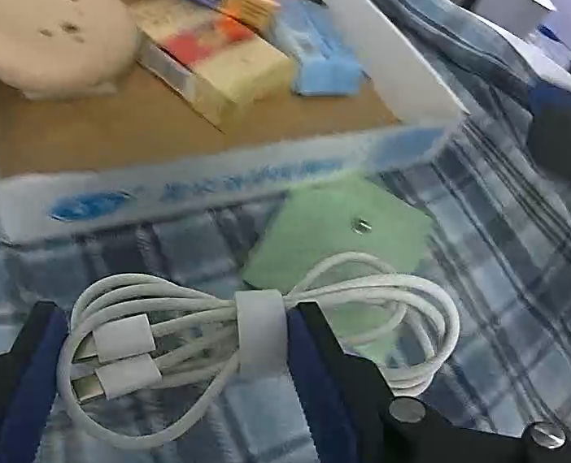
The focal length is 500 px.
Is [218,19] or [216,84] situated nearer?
[216,84]

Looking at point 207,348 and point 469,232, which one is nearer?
point 207,348

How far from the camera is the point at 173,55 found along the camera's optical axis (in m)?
0.237

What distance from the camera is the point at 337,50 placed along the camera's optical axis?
11.05 inches

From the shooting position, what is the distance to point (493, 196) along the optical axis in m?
0.300

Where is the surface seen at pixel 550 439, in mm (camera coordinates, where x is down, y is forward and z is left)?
(38, 76, -50)

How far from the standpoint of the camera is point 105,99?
0.233 metres

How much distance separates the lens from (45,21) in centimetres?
20.2

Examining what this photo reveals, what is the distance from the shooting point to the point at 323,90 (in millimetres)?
284

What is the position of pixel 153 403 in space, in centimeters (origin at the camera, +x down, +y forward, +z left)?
(6.1, 16.3, 4.3)

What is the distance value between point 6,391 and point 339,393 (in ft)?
0.201

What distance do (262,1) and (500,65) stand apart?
206mm

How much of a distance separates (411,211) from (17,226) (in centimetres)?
19.3

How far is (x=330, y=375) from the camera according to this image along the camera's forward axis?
0.318ft

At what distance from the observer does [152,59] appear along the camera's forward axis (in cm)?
24.8

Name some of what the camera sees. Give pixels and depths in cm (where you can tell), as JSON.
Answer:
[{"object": "cardboard tray", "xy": [379, 42], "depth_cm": 30.3}, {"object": "coiled white charging cable", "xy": [249, 343]}]

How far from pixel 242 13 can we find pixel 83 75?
0.113 m

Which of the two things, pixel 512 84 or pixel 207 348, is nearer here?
pixel 207 348
